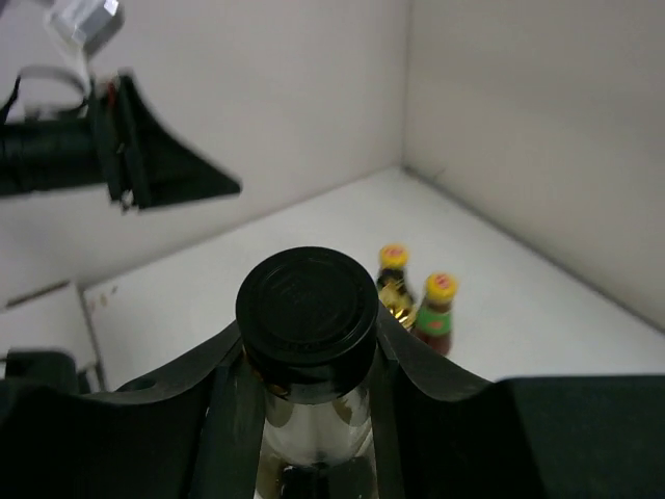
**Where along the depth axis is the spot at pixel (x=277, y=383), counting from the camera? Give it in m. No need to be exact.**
~0.10m

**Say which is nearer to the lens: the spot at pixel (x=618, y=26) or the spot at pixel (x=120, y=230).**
The spot at pixel (x=618, y=26)

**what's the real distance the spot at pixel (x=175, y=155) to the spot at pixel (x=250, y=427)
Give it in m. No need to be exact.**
~0.26m

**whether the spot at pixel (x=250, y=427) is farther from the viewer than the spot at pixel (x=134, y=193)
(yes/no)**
No

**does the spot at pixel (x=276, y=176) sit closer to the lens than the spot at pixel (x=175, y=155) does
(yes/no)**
No

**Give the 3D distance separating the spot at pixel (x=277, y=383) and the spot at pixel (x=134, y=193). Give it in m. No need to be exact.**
~0.25m

